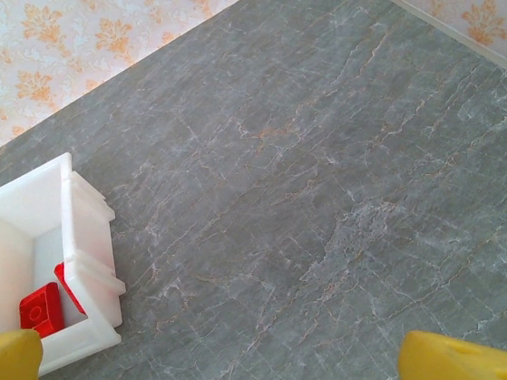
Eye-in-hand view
In gripper-forward terms, how far away is the end bin located at <94, 272> from the tips?
A: 17.3cm
B: 54.4cm
C: 30.7cm
A

Is the end bin located at <94, 272> leftward or rightward of the gripper?
A: left
B: right
A

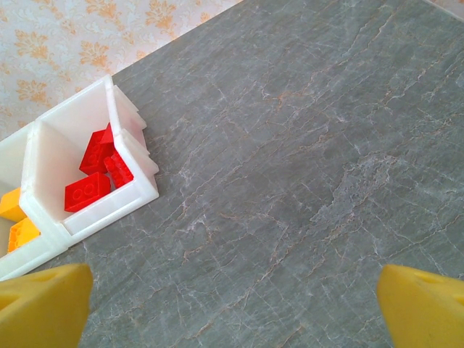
In gripper-forward terms, how far away is the red legos from the tips?
A: 59.0cm
B: 13.7cm
C: 36.3cm
D: 22.3cm
D

Is the bin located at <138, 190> leftward or rightward of the gripper?
A: right
B: left
B

